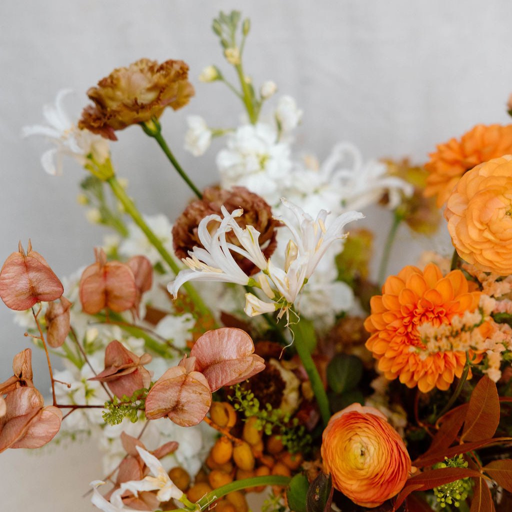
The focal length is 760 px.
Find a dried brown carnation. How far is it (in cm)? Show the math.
Pixel: (135, 95)
Opposite edges: (78, 123), (188, 71)
Apparent size = sqrt((188 - 78)^2 + (123 - 71)^2) = 122 px
Real size: about 6.6 cm
Depth = focal length * real size / apparent size = 760 * 6.6 / 122 = 41.1 cm
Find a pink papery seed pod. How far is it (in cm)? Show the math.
Pixel: (226, 357)
Opposite edges: (190, 351), (264, 363)
Apparent size = sqrt((264 - 190)^2 + (363 - 351)^2) = 75 px
Real size: about 3.5 cm
Depth = focal length * real size / apparent size = 760 * 3.5 / 75 = 35.5 cm
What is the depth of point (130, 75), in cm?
41.1
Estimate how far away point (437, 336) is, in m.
0.376
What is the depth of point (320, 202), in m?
0.539
